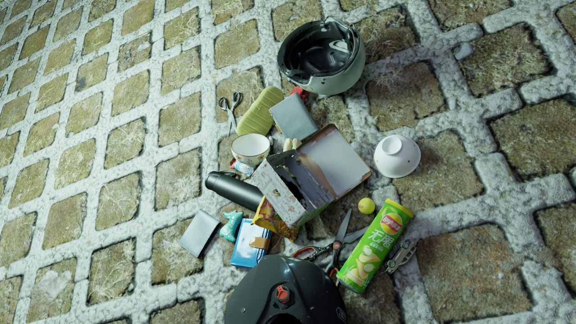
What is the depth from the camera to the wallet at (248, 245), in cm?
109.5
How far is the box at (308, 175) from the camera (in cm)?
104.8
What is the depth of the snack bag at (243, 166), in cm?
123.1
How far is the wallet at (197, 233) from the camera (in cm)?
119.6
